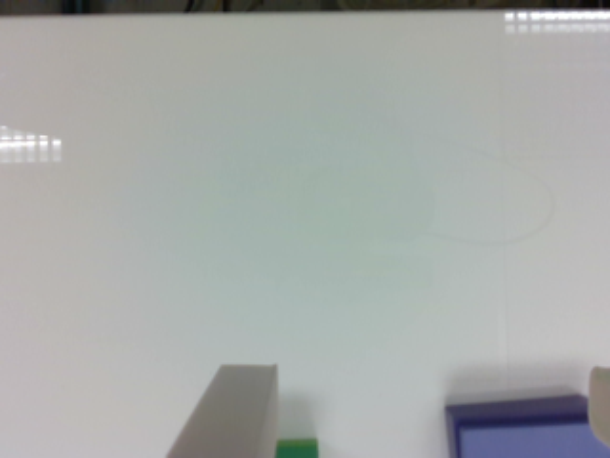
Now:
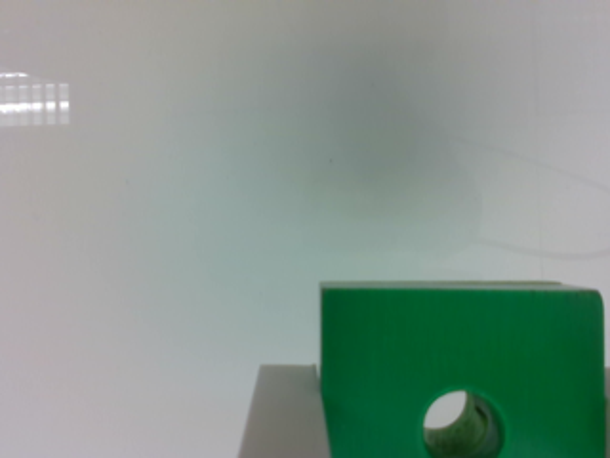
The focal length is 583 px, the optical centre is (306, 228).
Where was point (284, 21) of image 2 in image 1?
[179, 278]
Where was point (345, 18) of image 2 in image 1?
[222, 276]
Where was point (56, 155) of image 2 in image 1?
[14, 371]
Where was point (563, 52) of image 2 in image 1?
[375, 303]
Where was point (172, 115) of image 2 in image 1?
[97, 343]
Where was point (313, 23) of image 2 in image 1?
[199, 280]
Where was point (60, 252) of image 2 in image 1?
[17, 440]
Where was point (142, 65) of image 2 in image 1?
[76, 308]
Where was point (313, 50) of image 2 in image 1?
[199, 298]
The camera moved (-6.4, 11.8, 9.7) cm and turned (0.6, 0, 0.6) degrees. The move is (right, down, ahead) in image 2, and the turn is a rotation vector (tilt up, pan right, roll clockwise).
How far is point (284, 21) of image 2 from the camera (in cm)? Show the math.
Same point in image 1: (179, 278)
Lens distortion: small
With the camera's turn undone = (179, 278) rotated by (-0.6, 0, -0.6) degrees = (179, 285)
Parallax in y = 285 − 21 = 264 px
Pixels from centre = 285 − 228 = 57 px
Depth = (focal length × move down − pixels from centre × move ahead) / parallax = (583 × 11.8 − 57 × 9.7) / 264 = (6879.4 − 552.9) / 264 = 6326.5 / 264 = 24.0 cm
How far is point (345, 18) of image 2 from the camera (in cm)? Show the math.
Same point in image 1: (222, 276)
Lens distortion: small
With the camera's turn undone = (222, 276) rotated by (-0.6, 0, -0.6) degrees = (222, 283)
Parallax in y = 283 − 18 = 265 px
Pixels from centre = 283 − 228 = 55 px
Depth = (focal length × move down − pixels from centre × move ahead) / parallax = (583 × 11.8 − 55 × 9.7) / 265 = (6879.4 − 533.5) / 265 = 6345.9 / 265 = 23.9 cm
